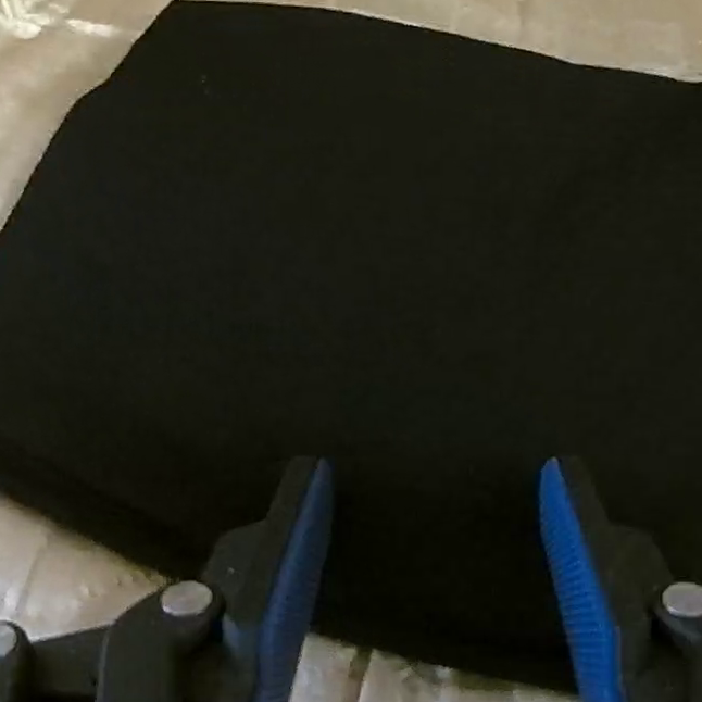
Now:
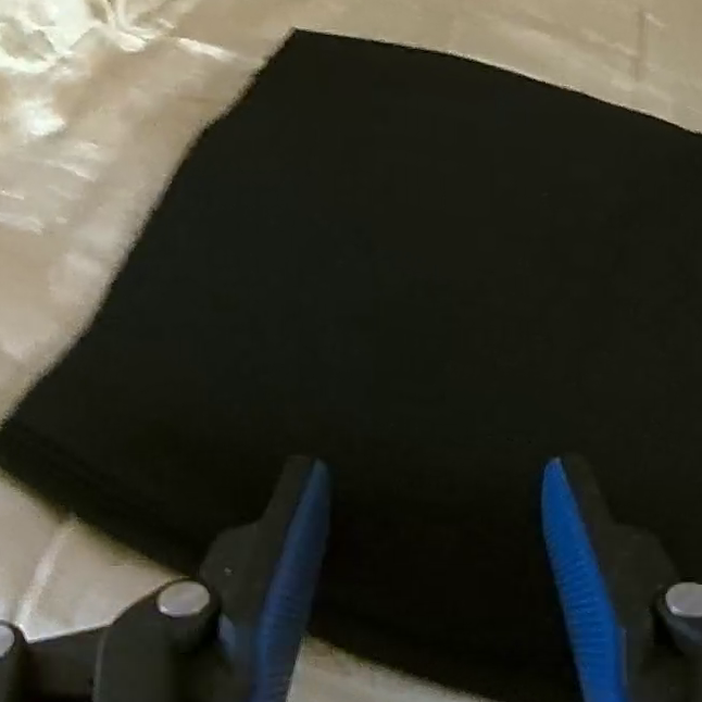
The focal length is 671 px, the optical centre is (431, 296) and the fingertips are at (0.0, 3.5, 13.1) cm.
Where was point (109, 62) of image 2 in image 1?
[5, 49]
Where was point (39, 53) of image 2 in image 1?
out of view
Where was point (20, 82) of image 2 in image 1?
out of view
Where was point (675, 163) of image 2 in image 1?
[565, 99]
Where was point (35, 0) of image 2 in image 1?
out of view
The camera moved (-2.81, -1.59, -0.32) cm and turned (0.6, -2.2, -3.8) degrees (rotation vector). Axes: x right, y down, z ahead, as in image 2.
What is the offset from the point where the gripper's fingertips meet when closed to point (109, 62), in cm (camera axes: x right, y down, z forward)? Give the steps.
In image 1: (5, 49)
Lens distortion: too large to triangulate
Estimated depth ≈ 20.8 cm
Right of the camera ≈ -11.4 cm
Down from the camera ≈ -8.3 cm
From the fingertips = (right, down, depth) - fingertips = (-11.4, -8.3, 20.8) - (0.0, 3.5, 13.1) = (-11.4, -11.8, 7.7) cm
Between the fingers? no
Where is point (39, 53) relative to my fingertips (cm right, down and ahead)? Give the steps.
In image 1: out of view, so can't triangulate
Estimated depth ≈ 19.1 cm
Right of the camera ≈ -13.5 cm
Down from the camera ≈ -8.3 cm
From the fingertips = (right, down, depth) - fingertips = (-13.5, -8.3, 19.1) - (0.0, 3.5, 13.1) = (-13.5, -11.8, 6.0) cm
Between the fingers? no
